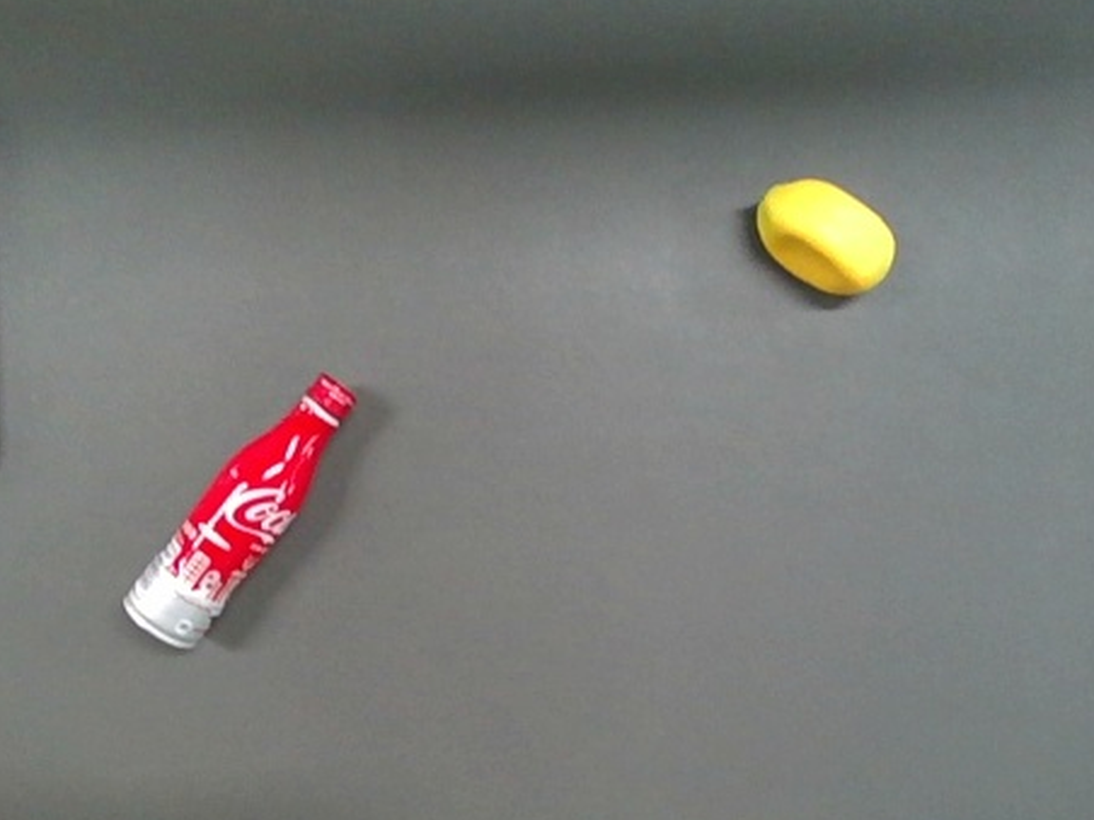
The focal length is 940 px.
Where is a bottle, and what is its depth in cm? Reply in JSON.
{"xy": [257, 492], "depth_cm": 55.7}
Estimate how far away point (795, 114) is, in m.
0.586
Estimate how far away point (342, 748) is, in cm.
61.4
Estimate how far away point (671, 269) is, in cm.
59.3
